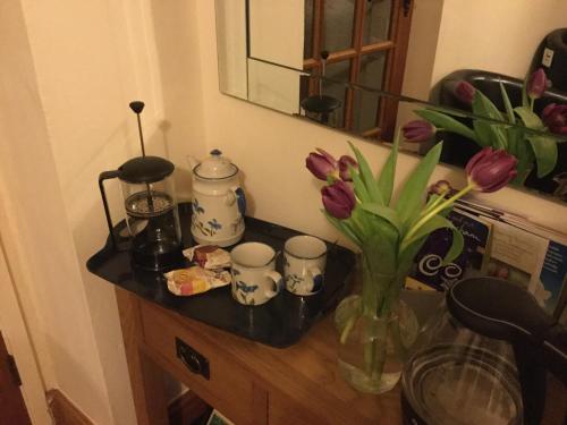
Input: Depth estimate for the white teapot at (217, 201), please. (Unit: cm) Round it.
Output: about 139 cm
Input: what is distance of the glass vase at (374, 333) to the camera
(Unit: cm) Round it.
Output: about 114 cm
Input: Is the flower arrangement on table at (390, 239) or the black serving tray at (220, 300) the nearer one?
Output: the flower arrangement on table
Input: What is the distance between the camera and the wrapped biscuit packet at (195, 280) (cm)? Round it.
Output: about 132 cm
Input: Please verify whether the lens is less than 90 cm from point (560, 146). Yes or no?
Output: no
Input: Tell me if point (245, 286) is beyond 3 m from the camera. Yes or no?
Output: no
